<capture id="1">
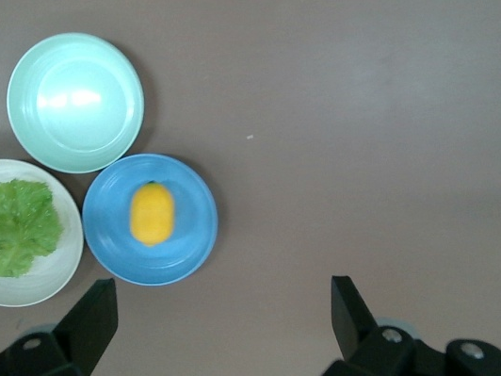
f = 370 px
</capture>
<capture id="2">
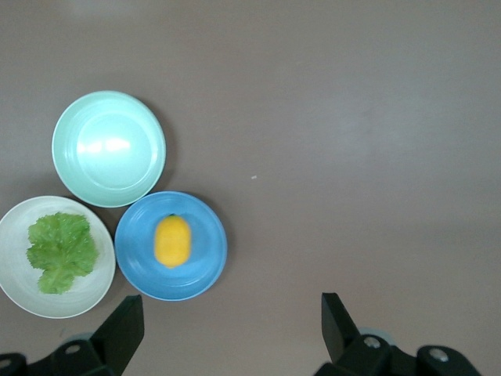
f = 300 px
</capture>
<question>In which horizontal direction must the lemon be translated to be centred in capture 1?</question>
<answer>right</answer>
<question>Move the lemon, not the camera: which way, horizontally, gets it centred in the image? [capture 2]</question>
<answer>right</answer>
